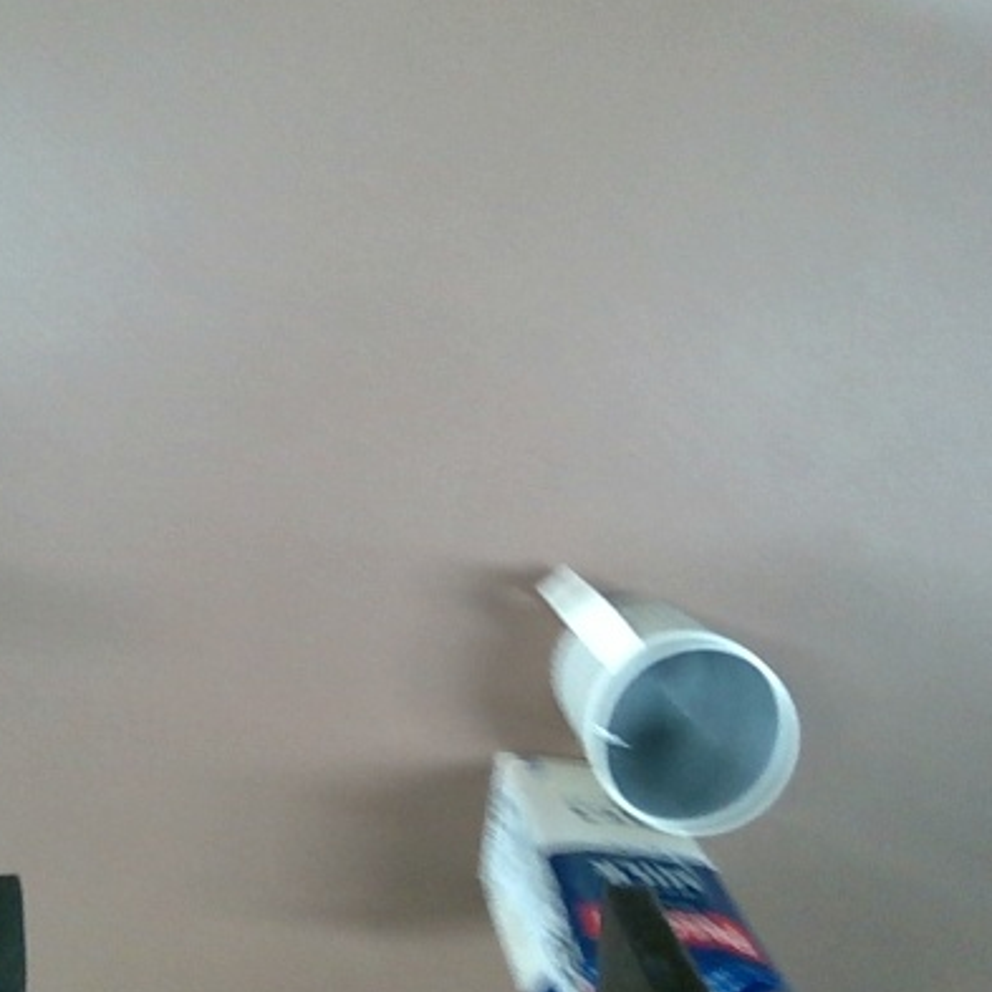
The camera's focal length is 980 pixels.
Along the gripper's pointing direction, the cup near (x=682, y=720) lies ahead of the fingertips by 12 in.
In this image, the cup near (x=682, y=720) sits on the gripper's right.
